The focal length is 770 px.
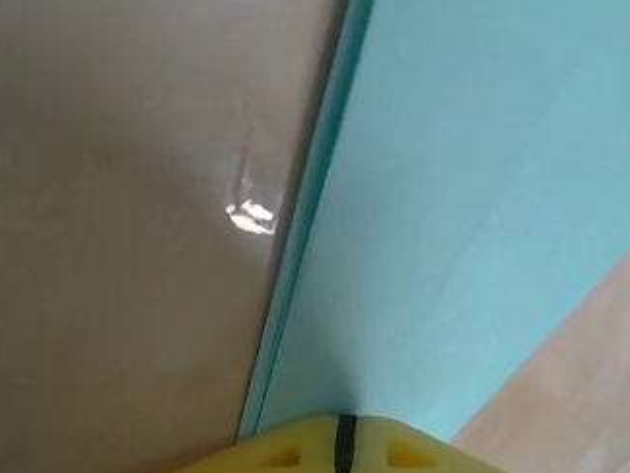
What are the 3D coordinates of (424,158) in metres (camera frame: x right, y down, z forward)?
(0.012, -0.009, 0.083)

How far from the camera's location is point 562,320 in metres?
0.118

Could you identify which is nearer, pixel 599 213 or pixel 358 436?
pixel 358 436

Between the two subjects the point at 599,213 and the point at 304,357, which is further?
the point at 599,213

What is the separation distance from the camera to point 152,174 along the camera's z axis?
6.6 centimetres

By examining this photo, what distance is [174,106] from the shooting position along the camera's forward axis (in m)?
0.064

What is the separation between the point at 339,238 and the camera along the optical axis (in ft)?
0.266

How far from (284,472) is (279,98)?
3.7 centimetres

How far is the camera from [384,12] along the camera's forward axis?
0.072m

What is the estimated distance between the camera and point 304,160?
7.5 cm

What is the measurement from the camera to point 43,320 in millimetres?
66

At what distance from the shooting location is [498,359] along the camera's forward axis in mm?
111

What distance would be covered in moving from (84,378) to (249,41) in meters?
0.034

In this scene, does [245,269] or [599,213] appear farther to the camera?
[599,213]

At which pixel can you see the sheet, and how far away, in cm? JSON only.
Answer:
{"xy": [582, 57], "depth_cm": 9.3}

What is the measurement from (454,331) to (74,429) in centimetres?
4.9

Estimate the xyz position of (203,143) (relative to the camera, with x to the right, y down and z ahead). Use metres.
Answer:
(-0.010, -0.008, 0.068)

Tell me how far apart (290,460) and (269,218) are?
2.6cm
